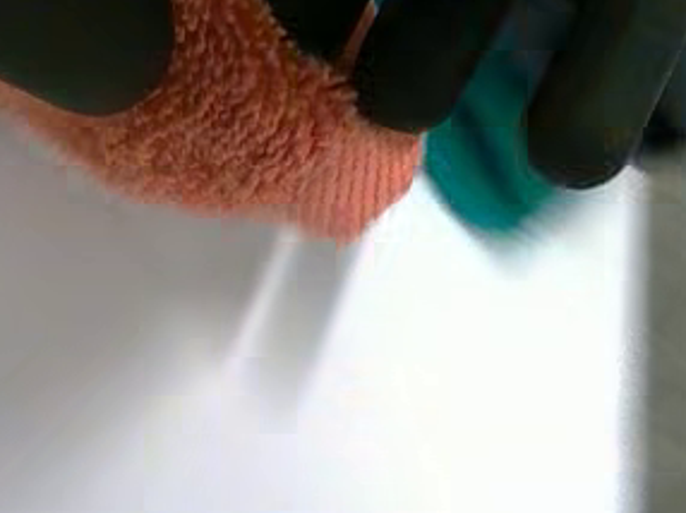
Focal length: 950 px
### Compare the depth of point 406,250 and point 238,435. Which is farther?
A. point 238,435
B. point 406,250
B.

### How far away from the viewer does point 214,387 sit?
A. 32.0 in
B. 15.1 in
C. 7.1 in
C.

### farther from camera: point 197,317 or point 495,173?
A. point 495,173
B. point 197,317
A.

### Any idea how far point 495,173 is from point 238,435?
A. 2.0 in
B. 0.9 in
C. 8.6 in
D. 4.1 in
D.

